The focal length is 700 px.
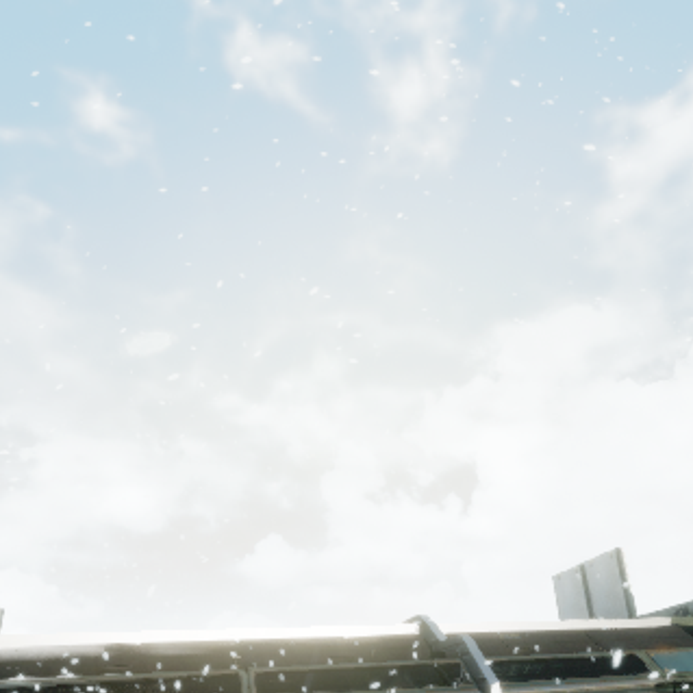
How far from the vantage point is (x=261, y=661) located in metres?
11.2

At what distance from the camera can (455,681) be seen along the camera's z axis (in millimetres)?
11291

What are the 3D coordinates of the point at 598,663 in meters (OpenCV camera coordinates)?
(6.32, 8.08, 15.85)

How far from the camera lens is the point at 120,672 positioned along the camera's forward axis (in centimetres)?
1058

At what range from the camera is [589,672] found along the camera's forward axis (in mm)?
15916

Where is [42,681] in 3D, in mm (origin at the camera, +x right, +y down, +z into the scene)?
(-4086, 4683, 9388)

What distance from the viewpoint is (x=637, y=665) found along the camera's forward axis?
53.2 feet

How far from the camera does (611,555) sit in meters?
18.3

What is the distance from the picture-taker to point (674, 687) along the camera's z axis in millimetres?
10700

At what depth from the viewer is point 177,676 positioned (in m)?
9.80

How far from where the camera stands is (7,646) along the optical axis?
11231 millimetres

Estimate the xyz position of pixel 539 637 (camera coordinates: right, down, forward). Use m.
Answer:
(3.94, 6.03, 13.03)
